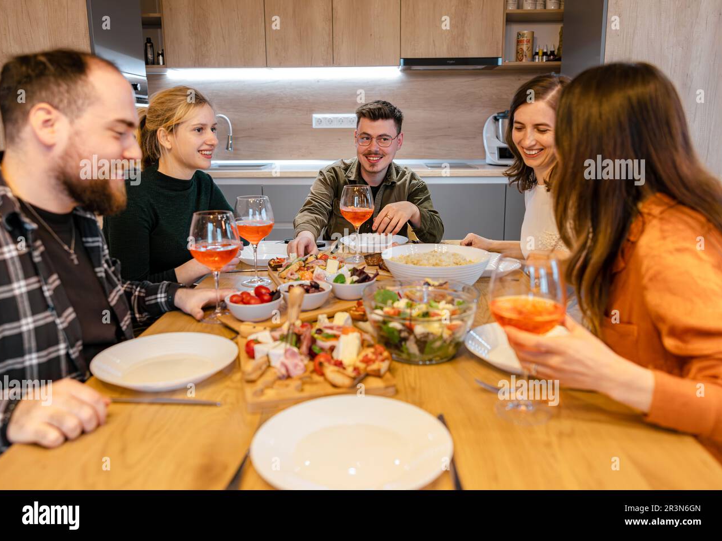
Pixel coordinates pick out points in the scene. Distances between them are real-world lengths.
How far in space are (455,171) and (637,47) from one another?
1.31 meters

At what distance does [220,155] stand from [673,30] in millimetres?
3201

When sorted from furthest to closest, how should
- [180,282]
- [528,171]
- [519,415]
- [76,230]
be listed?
[528,171], [180,282], [76,230], [519,415]

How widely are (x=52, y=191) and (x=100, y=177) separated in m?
0.10

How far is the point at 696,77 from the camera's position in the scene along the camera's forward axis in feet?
11.3

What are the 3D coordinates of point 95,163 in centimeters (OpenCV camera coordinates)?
(-55, -22, 116)

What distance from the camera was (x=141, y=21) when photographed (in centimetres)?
384

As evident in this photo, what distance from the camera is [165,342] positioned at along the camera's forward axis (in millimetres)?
1130

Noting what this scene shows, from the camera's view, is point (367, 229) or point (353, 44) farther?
point (353, 44)

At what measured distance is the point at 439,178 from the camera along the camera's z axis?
12.3 feet

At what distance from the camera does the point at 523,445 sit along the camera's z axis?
786 mm

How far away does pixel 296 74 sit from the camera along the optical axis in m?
4.22

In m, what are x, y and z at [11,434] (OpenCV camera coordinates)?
(-0.49, 0.23, 0.79)

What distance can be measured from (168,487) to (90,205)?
0.75 m

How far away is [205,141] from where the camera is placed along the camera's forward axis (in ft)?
7.23

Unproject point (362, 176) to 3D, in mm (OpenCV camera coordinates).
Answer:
(10, -481, 2877)

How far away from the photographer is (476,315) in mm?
1354

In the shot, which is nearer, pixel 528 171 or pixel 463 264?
pixel 463 264

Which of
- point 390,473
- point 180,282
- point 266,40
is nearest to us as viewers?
point 390,473

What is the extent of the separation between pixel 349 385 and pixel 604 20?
3.32 meters

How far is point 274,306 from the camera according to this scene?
1285 millimetres

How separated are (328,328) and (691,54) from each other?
3.43 meters

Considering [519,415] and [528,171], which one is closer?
[519,415]
